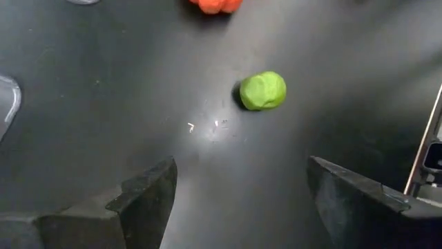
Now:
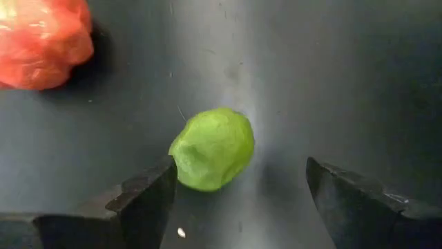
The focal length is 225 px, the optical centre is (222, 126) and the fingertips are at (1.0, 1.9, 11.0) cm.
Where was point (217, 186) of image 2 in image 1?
[260, 106]
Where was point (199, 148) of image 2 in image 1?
[264, 84]
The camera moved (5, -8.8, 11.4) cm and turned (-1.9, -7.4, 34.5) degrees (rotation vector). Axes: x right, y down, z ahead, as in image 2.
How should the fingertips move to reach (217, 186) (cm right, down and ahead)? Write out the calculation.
Same point in image 1: (260, 106)
Lens distortion: small
Without the rotation = (260, 106) rotated by (1.9, 7.4, -34.5) degrees = (268, 71)
Shift in y = 71 − 186 = -115 px
Pixels from centre = 71 − 126 = -55 px
Depth = (focal length × move down − pixels from centre × move ahead) ÷ shift = (225 × (-8.8) − (-55) × 11.4) ÷ (-115) = (-1980 − (-627)) ÷ (-115) = -1353 ÷ (-115) = 11.8 cm
Right of the camera = (x − centre x) × depth ÷ focal length = (217 − 222) × 11.8 ÷ 225 = -0.3 cm
Down from the camera = (y − centre y) × depth ÷ focal length = (186 − 126) × 11.8 ÷ 225 = 3.1 cm
From the fingertips = (right, down, depth) − fingertips = (-0.3, 3.1, 11.8) − (1.0, 1.9, 11.0) = (-1.3, 1.2, 0.8) cm
If I closed now, would that point be between the fingertips? maybe
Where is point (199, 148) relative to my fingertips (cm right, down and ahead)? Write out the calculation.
Same point in image 1: (264, 84)
Lens distortion: small
Without the rotation = (264, 84) rotated by (1.9, 7.4, -34.5) degrees = (259, 50)
Shift in y = 50 − 148 = -98 px
Pixels from centre = 50 − 126 = -76 px
Depth = (focal length × move down − pixels from centre × move ahead) ÷ shift = (225 × (-8.8) − (-76) × 11.4) ÷ (-98) = (-1980 − (-866.4)) ÷ (-98) = -1113.6 ÷ (-98) = 11.4 cm
Right of the camera = (x − centre x) × depth ÷ focal length = (199 − 222) × 11.4 ÷ 225 = -1.2 cm
Down from the camera = (y − centre y) × depth ÷ focal length = (148 − 126) × 11.4 ÷ 225 = 1.1 cm
From the fingertips = (right, down, depth) − fingertips = (-1.2, 1.1, 11.4) − (1.0, 1.9, 11.0) = (-2.2, -0.8, 0.4) cm
If I closed now, would that point be between the fingertips? maybe
